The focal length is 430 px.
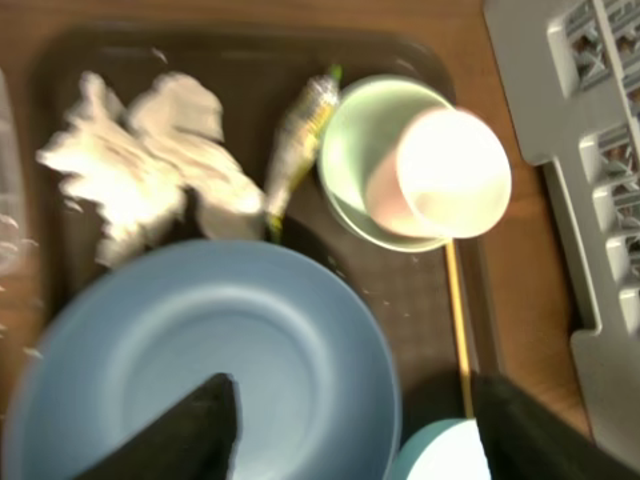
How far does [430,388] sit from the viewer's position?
1.035ft

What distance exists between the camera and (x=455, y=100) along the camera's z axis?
35.2 centimetres

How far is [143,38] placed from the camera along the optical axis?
0.302 metres

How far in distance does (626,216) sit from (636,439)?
0.171m

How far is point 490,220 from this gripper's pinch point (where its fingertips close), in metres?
0.186

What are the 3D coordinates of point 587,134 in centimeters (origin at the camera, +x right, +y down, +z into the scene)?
(20.0, -7.9, 30.7)

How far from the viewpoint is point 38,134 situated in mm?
279

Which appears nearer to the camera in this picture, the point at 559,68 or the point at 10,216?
the point at 10,216

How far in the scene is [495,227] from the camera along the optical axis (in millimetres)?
346

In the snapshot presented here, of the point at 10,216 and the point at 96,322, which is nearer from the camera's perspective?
the point at 96,322

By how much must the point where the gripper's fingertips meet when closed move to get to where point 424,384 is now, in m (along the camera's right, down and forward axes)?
(0.071, 0.073, 0.220)

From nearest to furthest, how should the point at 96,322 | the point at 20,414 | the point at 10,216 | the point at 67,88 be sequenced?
1. the point at 20,414
2. the point at 96,322
3. the point at 10,216
4. the point at 67,88

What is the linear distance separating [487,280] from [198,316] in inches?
8.64

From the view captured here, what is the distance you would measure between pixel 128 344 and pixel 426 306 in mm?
202

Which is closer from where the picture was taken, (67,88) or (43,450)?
(43,450)

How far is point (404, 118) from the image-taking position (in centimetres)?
31.8

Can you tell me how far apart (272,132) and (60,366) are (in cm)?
19.3

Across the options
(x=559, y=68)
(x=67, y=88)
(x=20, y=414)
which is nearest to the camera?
(x=20, y=414)

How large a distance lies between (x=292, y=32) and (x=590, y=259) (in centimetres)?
28.9

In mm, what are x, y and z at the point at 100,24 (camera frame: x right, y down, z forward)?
(-143, -141, 294)

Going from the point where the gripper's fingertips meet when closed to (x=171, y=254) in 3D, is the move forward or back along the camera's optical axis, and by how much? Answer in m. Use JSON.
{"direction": "forward", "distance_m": 0.152}

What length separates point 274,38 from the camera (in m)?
0.328

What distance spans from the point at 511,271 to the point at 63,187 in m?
0.328

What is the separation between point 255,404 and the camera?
0.284 meters

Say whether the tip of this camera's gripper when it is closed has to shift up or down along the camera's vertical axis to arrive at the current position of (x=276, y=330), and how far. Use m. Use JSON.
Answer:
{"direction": "down", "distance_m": 0.026}

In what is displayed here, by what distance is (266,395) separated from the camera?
0.286 meters

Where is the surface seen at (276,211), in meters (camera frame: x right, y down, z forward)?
(-0.025, -0.017, 0.257)
